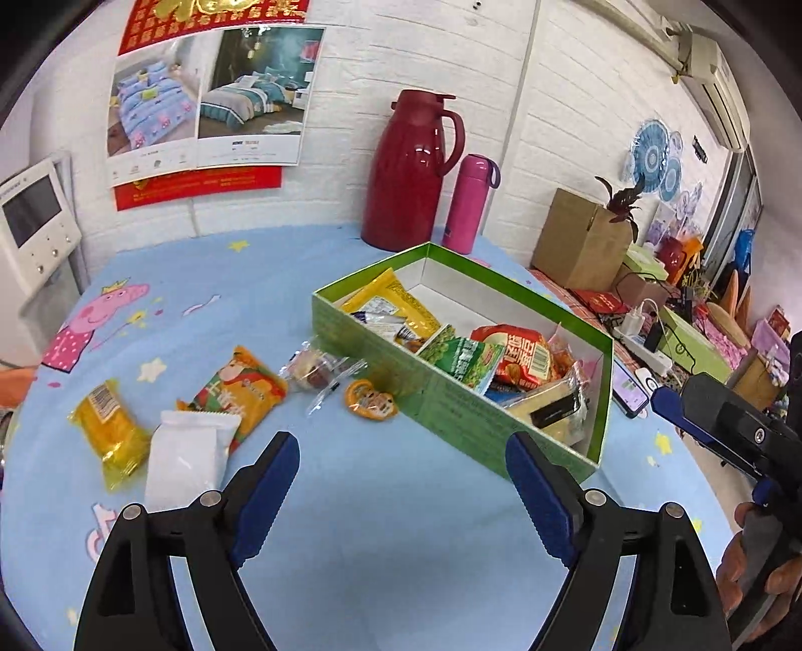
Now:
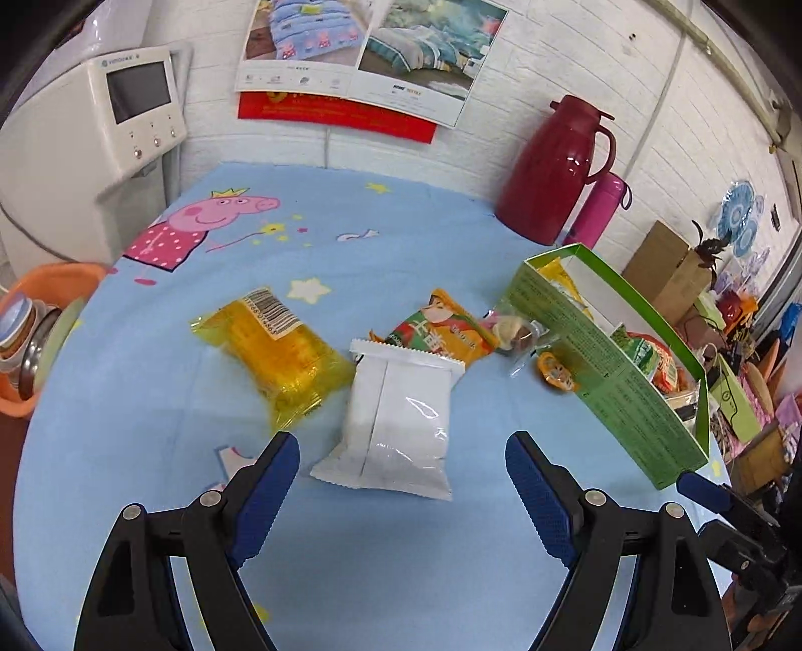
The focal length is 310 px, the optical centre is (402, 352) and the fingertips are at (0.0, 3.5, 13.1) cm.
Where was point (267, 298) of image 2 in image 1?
[102, 391]
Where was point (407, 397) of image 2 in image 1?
[179, 456]
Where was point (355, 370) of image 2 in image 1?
[152, 438]
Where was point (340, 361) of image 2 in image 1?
[143, 432]
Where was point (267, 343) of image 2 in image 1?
[99, 426]
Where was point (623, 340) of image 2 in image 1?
[440, 347]
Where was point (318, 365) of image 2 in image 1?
[128, 438]
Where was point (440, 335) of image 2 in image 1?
[230, 392]
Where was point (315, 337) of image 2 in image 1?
[127, 416]
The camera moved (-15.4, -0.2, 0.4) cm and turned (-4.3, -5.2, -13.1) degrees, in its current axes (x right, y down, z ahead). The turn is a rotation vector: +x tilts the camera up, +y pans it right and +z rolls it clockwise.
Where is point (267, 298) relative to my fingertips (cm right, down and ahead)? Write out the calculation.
In image 1: (102, 391)
Lens distortion: too large to triangulate
Depth ≈ 19.0 cm
Right of the camera ≈ -9.0 cm
Down from the camera ≈ -3.6 cm
Offset = (right, down, depth) - fingertips = (-9.0, -3.6, 19.0) - (0.0, 3.5, 13.1) = (-9.0, -7.1, 5.9) cm
Between the fingers? no
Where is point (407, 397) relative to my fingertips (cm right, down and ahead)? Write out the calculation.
In image 1: (179, 456)
Lens distortion: too large to triangulate
Depth ≈ 18.1 cm
Right of the camera = (x - centre x) * depth / focal length = (407 - 402) * 18.1 / 310 = 0.3 cm
Down from the camera = (y - centre y) * depth / focal length = (397 - 352) * 18.1 / 310 = 2.6 cm
Offset = (right, down, depth) - fingertips = (0.3, 2.6, 18.1) - (0.0, 3.5, 13.1) = (0.3, -0.9, 5.0) cm
Between the fingers? no
